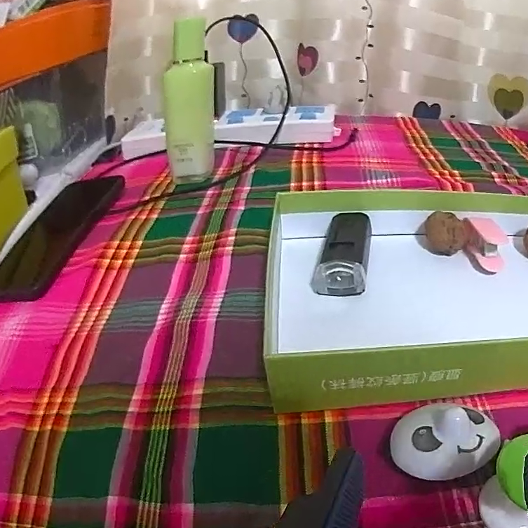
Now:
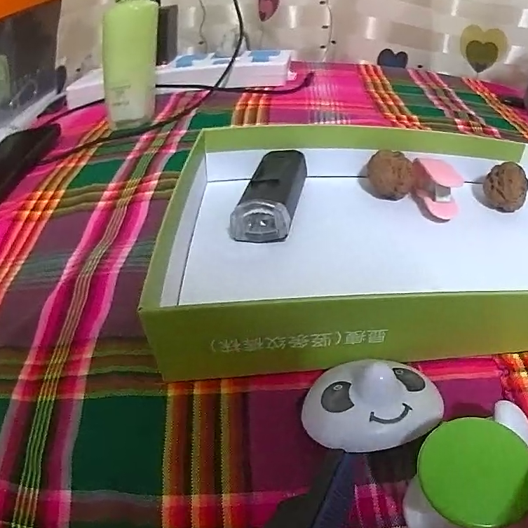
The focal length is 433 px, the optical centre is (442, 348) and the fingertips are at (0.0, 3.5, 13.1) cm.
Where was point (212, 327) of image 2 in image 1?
[323, 369]
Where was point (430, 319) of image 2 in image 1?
[493, 359]
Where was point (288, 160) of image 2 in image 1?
[357, 222]
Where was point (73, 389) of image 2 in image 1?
[187, 420]
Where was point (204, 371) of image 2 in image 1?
[312, 405]
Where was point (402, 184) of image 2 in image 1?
[456, 242]
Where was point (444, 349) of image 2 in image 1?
[505, 383]
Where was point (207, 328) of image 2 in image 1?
[318, 370]
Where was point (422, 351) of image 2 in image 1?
[488, 385]
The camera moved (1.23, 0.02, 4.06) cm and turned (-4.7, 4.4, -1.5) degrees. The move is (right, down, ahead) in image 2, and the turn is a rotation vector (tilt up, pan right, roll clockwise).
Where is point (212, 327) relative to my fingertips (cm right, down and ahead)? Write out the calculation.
Match in image 1: (323, 369)
Lens distortion: too large to triangulate
Depth ≈ 11.9 cm
Right of the camera ≈ -7.0 cm
Down from the camera ≈ -0.7 cm
Offset = (right, down, depth) - fingertips = (-7.0, -0.7, 11.9) - (0.0, 3.5, 13.1) = (-7.0, -4.2, -1.2) cm
Would closing now pinch that exact spot? no
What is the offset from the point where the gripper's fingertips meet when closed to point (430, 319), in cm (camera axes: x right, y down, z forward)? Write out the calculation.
Match in image 1: (493, 359)
Lens distortion: small
Without the rotation = (493, 359) rotated by (4.7, -4.4, 1.5) degrees = (460, 324)
Shift in x = 460 - 430 = 30 px
Pixels from centre = 460 - 442 = 18 px
Depth = (focal length × move right - pixels from centre × move ahead) / shift = (433 × 1.23 - 18 × 4.06) / 30 = (532.59 - 73.08) / 30 = 459.51 / 30 = 15.3 cm
Right of the camera = (x - centre x) × depth / focal length = (430 - 442) × 15.3 / 433 = -0.4 cm
Down from the camera = (y - centre y) × depth / focal length = (319 - 348) × 15.3 / 433 = -1.0 cm
Offset = (right, down, depth) - fingertips = (-0.4, -1.0, 15.3) - (0.0, 3.5, 13.1) = (-0.4, -4.5, 2.2) cm
Would closing now pinch that exact spot? no
